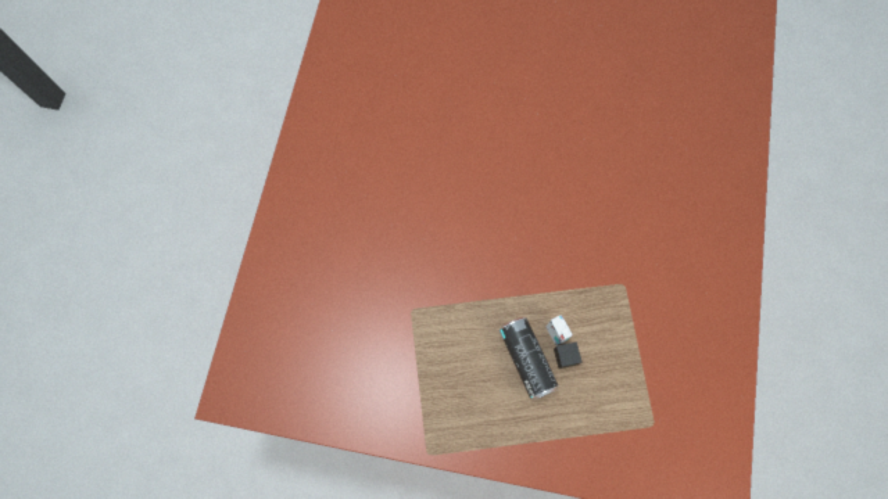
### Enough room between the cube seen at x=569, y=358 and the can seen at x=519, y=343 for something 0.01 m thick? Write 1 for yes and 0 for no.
1

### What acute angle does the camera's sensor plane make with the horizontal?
18°

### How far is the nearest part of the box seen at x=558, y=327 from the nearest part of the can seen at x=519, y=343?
0.03 m

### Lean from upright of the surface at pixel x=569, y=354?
90°

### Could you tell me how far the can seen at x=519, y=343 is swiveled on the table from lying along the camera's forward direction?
25°

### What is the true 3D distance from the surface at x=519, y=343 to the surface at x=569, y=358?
0.09 m

